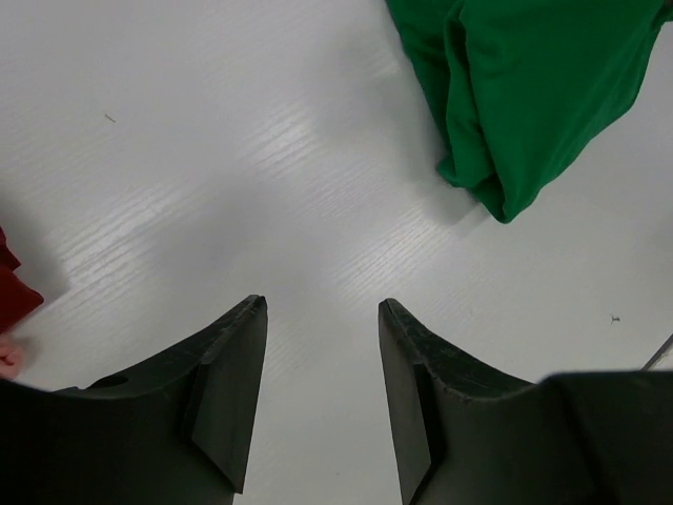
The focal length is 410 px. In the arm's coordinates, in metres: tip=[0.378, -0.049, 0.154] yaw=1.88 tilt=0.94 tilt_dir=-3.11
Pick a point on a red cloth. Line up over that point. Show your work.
Red cloth: at (19, 300)
Going straight down, the gripper lands at: (261, 282)
Error right in the image ≈ -0.127 m
Error up in the image ≈ -0.003 m
Image right, in the arm's axes = (cos(yaw), sin(yaw)) = (cos(1.88), sin(1.88)) = (-0.304, 0.953)
Image up, in the arm's axes = (-sin(yaw), cos(yaw)) = (-0.953, -0.304)
Move = error right · image right + error up · image up = -0.127 · (-0.304, 0.953) + (-0.003) · (-0.953, -0.304) = (0.041, -0.120) m
Goal = tip + move = (0.378, -0.049) + (0.041, -0.120) = (0.419, -0.169) m
Length of the move = √(0.041² + (-0.120)²) = 0.127 m
Lined up already (within 0.02 m)? 0.127 ≥ 0.02, so no
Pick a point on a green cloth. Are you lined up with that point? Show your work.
Green cloth: at (524, 79)
Going straight down, the gripper lands at: (261, 282)
Error right in the image ≈ 0.156 m
Error up in the image ≈ 0.130 m
Image right, in the arm's axes = (cos(yaw), sin(yaw)) = (cos(1.88), sin(1.88)) = (-0.304, 0.953)
Image up, in the arm's axes = (-sin(yaw), cos(yaw)) = (-0.953, -0.304)
Move = error right · image right + error up · image up = 0.156 · (-0.304, 0.953) + 0.130 · (-0.953, -0.304) = (-0.171, 0.109) m
Goal = tip + move = (0.378, -0.049) + (-0.171, 0.109) = (0.207, 0.060) m
Length of the move = √((-0.171)² + 0.109²) = 0.203 m
Lined up (within 0.02 m)? 0.203 ≥ 0.02, so no
